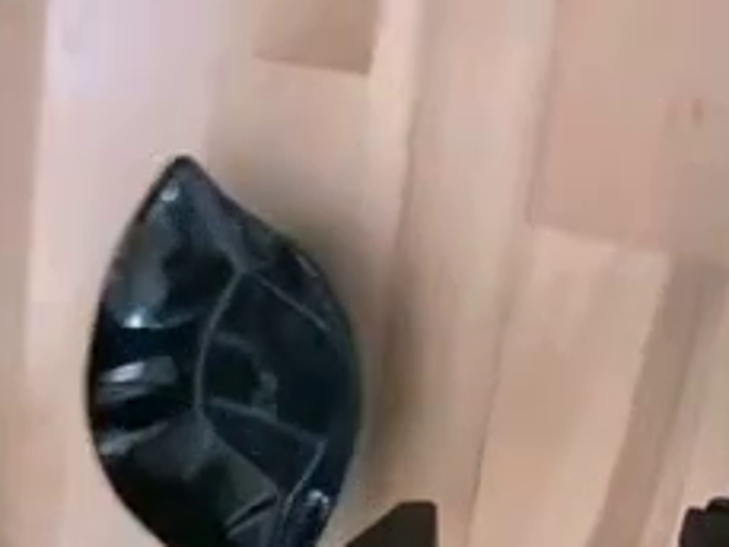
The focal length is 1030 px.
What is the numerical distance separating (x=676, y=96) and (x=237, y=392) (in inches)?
4.45

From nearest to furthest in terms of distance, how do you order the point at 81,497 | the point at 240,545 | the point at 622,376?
the point at 622,376 → the point at 240,545 → the point at 81,497

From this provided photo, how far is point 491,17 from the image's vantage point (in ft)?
0.711

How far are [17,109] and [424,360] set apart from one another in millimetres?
146

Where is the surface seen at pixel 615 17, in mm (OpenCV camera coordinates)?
(49, -49, 201)

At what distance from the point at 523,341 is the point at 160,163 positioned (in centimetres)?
11.0

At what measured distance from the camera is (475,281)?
0.221 meters

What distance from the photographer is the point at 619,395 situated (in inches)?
8.00

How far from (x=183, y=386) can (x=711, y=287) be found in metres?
0.120

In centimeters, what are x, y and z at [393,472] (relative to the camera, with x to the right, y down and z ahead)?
(0.7, 4.6, 23.5)

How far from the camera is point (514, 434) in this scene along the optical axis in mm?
217

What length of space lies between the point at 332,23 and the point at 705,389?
0.380 feet

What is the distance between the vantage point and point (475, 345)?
22.1 centimetres

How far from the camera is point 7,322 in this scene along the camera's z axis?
1.019 feet

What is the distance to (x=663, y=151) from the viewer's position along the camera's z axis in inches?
7.74

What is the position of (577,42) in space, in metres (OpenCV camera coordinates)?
(0.043, -0.045, 0.206)

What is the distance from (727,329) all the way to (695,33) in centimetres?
5.6

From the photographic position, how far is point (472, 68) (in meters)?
0.219

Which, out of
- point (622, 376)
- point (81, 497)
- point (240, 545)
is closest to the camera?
point (622, 376)

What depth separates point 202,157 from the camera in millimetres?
264

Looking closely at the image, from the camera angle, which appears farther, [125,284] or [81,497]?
[81,497]

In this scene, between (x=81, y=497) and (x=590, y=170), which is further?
(x=81, y=497)
